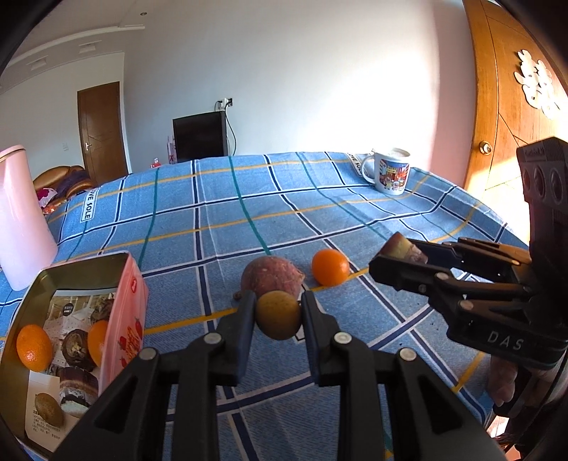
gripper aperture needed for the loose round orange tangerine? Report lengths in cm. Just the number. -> 3.7
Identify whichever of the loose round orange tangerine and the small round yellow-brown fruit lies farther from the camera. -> loose round orange tangerine
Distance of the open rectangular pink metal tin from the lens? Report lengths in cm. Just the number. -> 12.8
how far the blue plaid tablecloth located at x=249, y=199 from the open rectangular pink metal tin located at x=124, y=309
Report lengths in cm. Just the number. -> 28.7
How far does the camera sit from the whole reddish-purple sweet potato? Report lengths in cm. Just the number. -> 15.4
